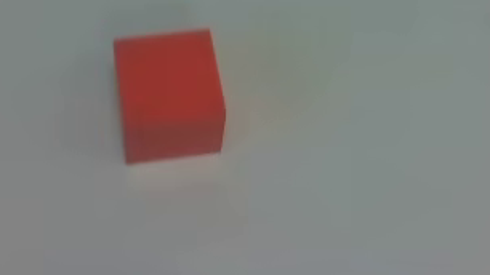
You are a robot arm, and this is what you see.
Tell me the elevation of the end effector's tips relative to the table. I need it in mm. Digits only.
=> 255
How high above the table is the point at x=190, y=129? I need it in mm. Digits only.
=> 29
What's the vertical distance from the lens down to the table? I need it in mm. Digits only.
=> 375
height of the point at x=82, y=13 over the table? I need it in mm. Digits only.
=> 0
